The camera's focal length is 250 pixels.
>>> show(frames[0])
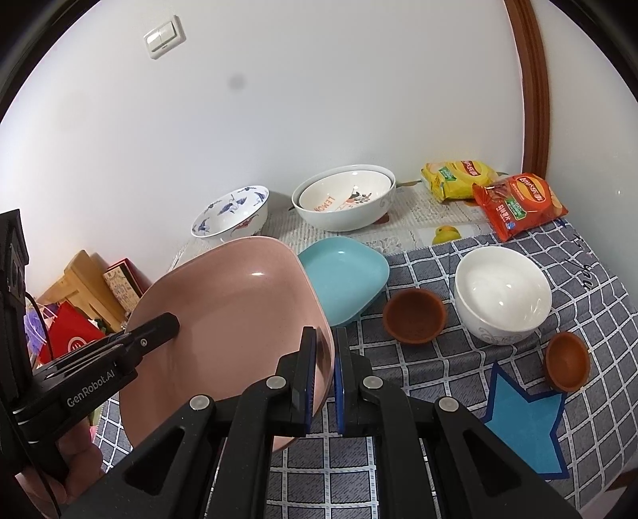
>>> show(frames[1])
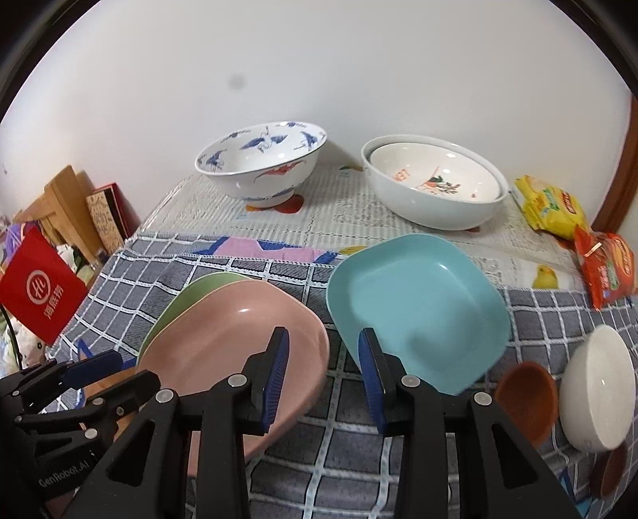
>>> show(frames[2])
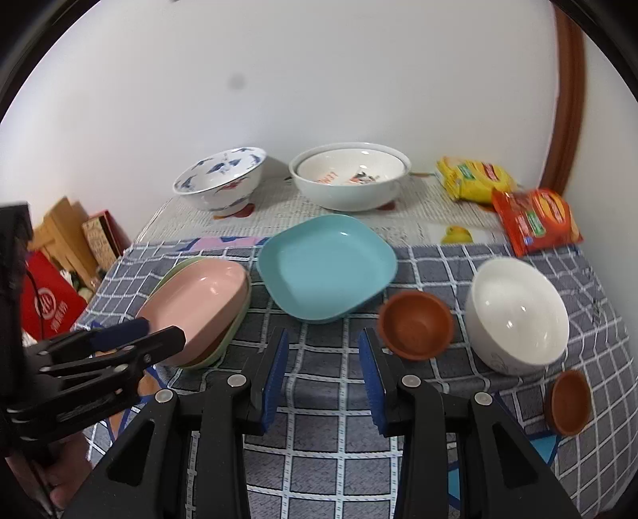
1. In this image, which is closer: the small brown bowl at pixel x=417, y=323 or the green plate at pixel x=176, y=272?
The closer one is the small brown bowl.
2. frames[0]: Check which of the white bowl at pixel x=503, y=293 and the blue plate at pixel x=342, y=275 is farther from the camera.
The blue plate is the more distant one.
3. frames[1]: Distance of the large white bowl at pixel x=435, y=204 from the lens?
The large white bowl at pixel x=435, y=204 sits about 0.217 m away.
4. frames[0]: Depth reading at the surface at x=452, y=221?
I'd say 0.393 m.
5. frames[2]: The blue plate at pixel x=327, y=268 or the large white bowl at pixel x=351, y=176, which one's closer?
The blue plate is closest.
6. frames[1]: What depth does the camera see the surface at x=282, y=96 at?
The camera is 0.320 m from the surface at x=282, y=96.
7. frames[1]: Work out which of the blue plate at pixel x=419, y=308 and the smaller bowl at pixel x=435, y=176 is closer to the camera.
Closer: the blue plate
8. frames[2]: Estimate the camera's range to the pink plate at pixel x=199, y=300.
Estimated at 0.259 m.
